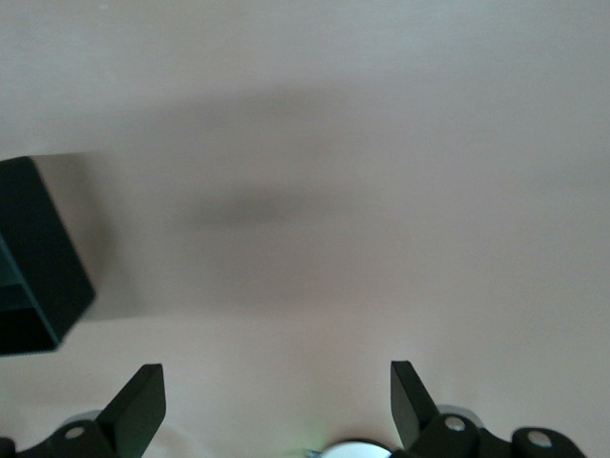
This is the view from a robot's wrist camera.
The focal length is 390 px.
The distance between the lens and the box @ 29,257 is 17.6 inches.
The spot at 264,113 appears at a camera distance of 17.1 inches.
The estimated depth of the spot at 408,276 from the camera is 19.9 inches.
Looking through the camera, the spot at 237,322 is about 22.3 inches away.
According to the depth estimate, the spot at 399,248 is 19.3 inches from the camera.
